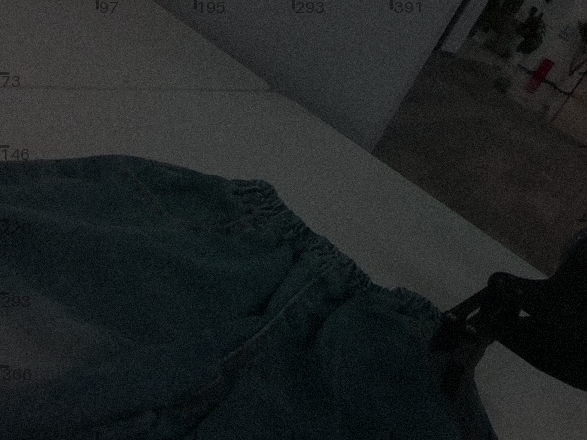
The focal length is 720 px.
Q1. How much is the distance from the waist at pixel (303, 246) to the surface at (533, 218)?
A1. approx. 3330 millimeters

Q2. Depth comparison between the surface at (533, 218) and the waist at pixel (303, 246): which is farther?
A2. the surface at (533, 218)

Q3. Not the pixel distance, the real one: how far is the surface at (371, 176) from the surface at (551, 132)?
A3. approx. 5724 millimeters

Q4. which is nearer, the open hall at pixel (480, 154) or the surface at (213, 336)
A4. the surface at (213, 336)

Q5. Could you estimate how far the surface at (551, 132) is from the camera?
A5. approx. 6093 millimeters

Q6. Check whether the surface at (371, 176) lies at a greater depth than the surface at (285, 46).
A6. no

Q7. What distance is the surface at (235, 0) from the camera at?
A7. approx. 962 millimeters

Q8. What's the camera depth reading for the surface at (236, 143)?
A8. approx. 695 millimeters

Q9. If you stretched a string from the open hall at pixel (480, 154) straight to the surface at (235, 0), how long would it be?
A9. approx. 3484 millimeters

